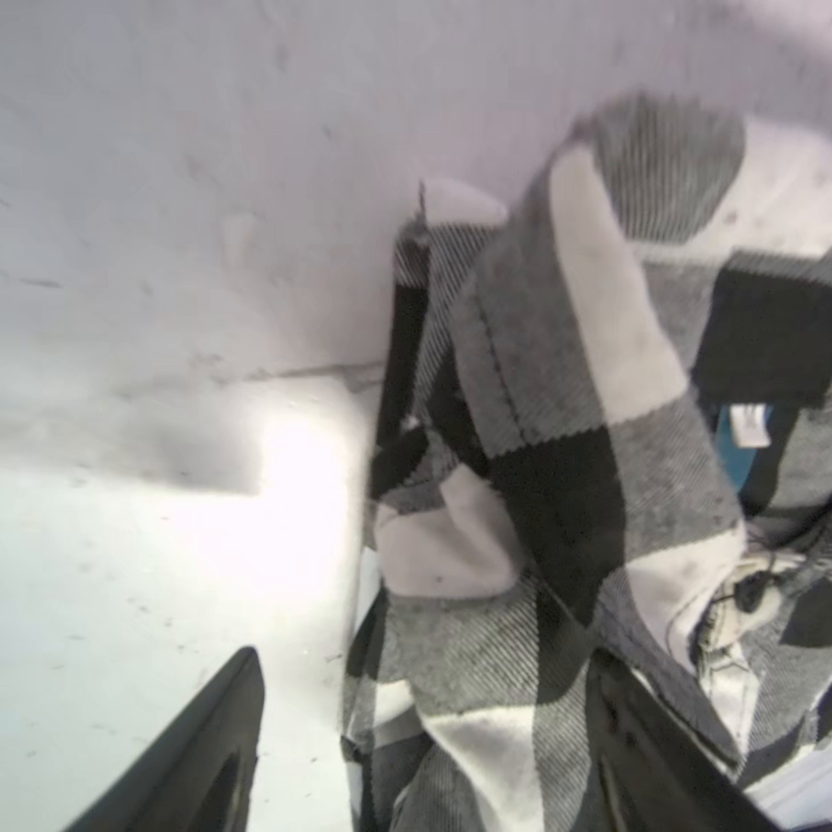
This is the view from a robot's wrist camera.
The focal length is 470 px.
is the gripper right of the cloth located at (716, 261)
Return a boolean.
false

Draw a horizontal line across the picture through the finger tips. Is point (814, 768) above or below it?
Below.

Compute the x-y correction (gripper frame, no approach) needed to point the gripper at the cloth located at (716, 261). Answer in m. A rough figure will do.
Right 0.05 m, up 0.07 m.

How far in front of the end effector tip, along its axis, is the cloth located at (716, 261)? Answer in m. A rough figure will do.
Approximately 0.03 m.

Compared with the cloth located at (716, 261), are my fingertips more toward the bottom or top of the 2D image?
Bottom.

